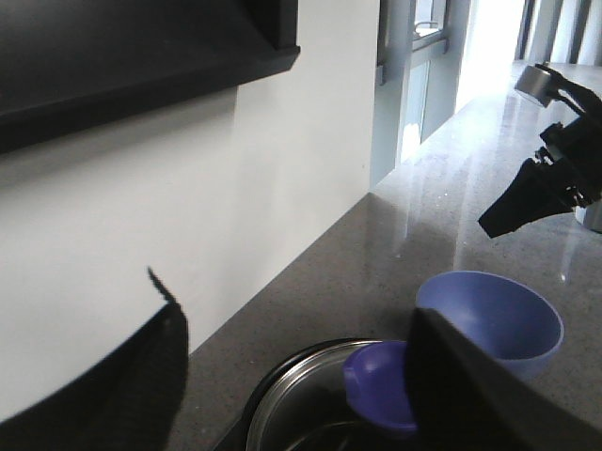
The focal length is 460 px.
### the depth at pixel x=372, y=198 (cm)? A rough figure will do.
Approx. 89 centimetres.

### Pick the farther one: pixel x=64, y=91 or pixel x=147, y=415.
Pixel x=64, y=91.

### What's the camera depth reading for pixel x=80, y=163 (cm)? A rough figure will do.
Approx. 35 centimetres.

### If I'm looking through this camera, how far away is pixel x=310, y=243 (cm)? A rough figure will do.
Approx. 75 centimetres.

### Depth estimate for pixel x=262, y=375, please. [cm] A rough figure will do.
Approx. 50 centimetres.

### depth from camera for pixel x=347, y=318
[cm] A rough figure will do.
Approx. 59 centimetres.

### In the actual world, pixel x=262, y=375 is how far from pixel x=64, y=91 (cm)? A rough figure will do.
Approx. 36 centimetres.

